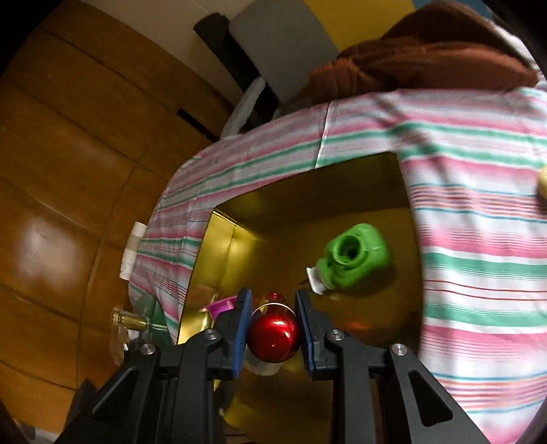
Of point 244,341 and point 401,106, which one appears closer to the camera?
point 244,341

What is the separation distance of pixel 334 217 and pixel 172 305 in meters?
0.361

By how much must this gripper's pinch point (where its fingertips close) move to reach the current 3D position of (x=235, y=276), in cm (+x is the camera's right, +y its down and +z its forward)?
(-5.6, 1.9, 17.5)

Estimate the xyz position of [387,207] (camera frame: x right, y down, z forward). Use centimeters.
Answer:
(12.2, -3.4, 19.8)

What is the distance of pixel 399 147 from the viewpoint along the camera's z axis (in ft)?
0.702

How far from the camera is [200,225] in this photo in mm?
443

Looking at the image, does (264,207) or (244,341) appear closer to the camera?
(244,341)

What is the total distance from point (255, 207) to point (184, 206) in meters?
0.338

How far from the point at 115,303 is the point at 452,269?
103.7 centimetres

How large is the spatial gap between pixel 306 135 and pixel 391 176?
7.75 inches

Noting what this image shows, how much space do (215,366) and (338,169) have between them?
0.205 meters

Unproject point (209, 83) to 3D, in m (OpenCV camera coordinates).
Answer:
(-0.426, -1.051, 1.083)

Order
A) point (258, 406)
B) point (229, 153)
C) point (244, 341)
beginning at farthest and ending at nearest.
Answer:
point (229, 153) → point (258, 406) → point (244, 341)

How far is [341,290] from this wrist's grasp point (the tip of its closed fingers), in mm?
97

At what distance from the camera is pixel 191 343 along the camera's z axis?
71mm

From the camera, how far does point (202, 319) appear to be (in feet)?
0.929

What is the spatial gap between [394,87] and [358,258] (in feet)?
1.076

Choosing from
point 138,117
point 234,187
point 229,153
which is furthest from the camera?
point 138,117

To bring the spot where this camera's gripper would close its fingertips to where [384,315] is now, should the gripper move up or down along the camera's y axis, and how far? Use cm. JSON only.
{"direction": "down", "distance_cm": 3.2}

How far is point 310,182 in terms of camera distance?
234 millimetres

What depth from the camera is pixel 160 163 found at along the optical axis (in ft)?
2.957

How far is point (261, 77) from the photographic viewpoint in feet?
2.503

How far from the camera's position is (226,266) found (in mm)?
325

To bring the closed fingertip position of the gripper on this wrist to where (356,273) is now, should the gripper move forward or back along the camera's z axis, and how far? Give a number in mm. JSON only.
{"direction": "forward", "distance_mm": 31}

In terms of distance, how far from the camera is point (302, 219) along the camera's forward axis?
26.6 cm

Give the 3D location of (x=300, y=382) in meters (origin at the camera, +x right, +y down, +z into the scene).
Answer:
(0.029, 0.148, 0.180)

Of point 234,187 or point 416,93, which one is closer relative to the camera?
point 416,93
